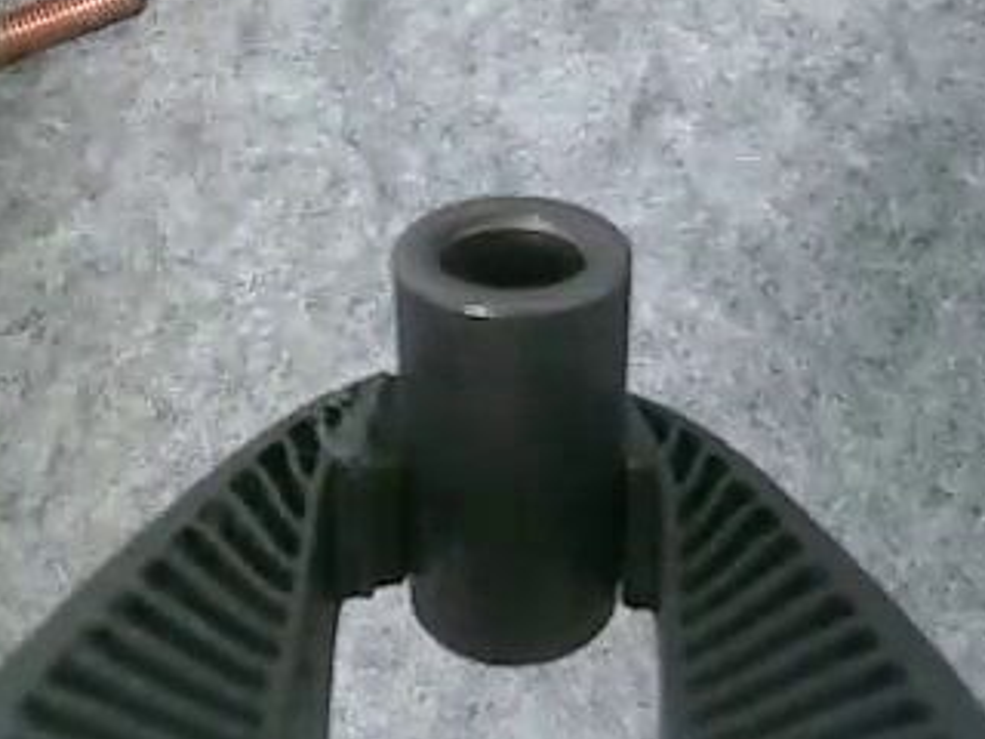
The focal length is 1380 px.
<question>Could you tell me how long the black sleeve is in the real world?
(1) 0.2 in (2) 0.4 in (3) 0.8 in (4) 1.6 in</question>
<answer>(4) 1.6 in</answer>
<question>Give me the width of the black sleeve, please. Measure in inches.</question>
<answer>0.8 in</answer>
